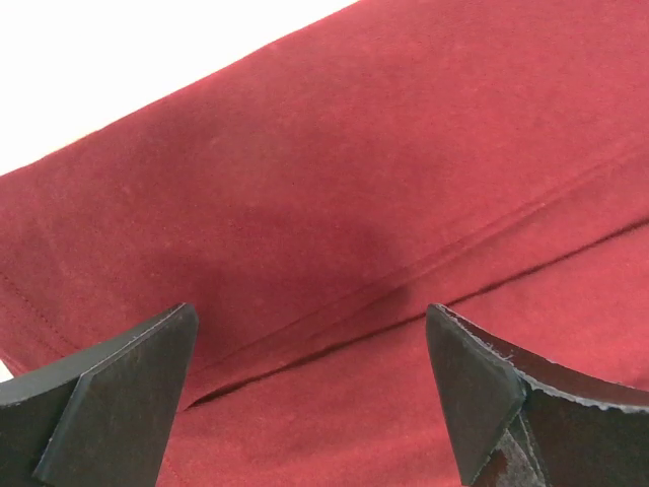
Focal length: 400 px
(1) Can you confirm the jaws are lined up with the maroon cloth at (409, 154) to within 2.5 cm?
Solution: no
(2) The maroon cloth: how far in front of the fingers, along the direction the hand points in cm? Number only.
Solution: 4.6
